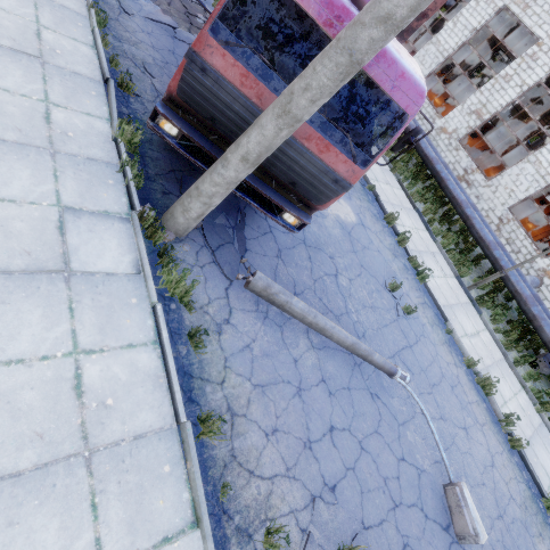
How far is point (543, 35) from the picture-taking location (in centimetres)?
1700

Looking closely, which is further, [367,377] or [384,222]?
[384,222]

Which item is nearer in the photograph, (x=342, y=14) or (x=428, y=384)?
(x=342, y=14)

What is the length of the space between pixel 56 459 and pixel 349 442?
4.26m

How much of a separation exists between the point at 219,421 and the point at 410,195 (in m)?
12.9

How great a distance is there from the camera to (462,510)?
669 cm

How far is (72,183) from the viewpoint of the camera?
16.2 ft

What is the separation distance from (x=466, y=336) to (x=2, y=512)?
1162cm

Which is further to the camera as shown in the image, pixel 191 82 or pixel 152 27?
pixel 152 27

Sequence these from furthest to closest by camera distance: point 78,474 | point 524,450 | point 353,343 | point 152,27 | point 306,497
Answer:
point 524,450, point 152,27, point 353,343, point 306,497, point 78,474

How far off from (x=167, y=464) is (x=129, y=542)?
0.73 m

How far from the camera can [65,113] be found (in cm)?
543

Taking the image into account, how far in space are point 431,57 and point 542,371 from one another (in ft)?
56.9

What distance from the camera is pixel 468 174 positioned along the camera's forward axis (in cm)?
1935

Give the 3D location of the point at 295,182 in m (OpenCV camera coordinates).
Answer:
(0.30, -1.39, 5.36)

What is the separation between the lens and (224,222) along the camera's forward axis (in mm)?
6692

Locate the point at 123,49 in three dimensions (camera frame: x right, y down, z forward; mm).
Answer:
(-3212, -4780, 7236)

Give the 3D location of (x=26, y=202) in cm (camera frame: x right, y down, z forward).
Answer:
(-313, -92, 438)

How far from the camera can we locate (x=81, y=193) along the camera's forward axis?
16.3 ft

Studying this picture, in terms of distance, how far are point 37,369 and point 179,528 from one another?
2.19 meters

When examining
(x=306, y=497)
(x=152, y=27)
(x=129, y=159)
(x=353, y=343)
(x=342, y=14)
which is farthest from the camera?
(x=152, y=27)

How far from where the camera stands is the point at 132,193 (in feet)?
17.7

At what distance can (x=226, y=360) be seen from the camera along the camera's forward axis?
207 inches
